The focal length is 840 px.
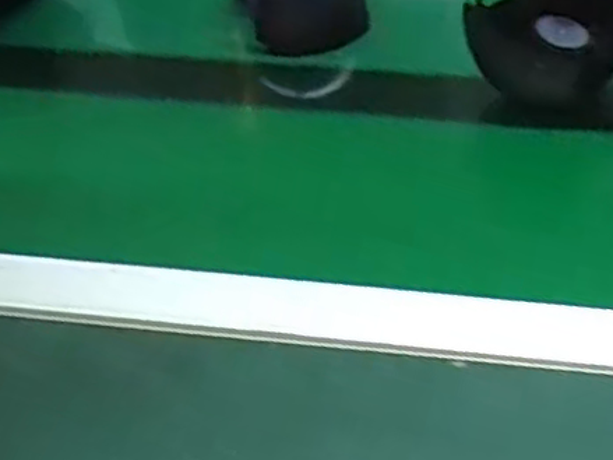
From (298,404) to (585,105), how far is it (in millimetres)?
289

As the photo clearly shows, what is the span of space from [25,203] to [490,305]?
40.4 cm

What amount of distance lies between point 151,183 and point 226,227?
0.074 m

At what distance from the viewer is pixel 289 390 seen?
16.62 inches

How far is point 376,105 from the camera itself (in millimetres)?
774

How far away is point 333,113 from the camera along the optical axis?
30.31 inches

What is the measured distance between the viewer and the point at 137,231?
2.491ft

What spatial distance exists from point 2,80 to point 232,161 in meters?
0.189

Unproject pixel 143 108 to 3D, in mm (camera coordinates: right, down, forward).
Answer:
(-128, -97, 744)

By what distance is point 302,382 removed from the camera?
424mm

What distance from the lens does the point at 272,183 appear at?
2.574ft

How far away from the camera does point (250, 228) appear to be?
790 millimetres

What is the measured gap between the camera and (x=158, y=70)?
73.7 centimetres

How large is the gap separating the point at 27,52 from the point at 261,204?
219mm

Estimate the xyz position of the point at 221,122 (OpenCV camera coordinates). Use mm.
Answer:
(-67, -89, 758)

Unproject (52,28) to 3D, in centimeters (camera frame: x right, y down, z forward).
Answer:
(-20.5, -16.4, 77.6)

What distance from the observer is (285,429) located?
0.415 meters
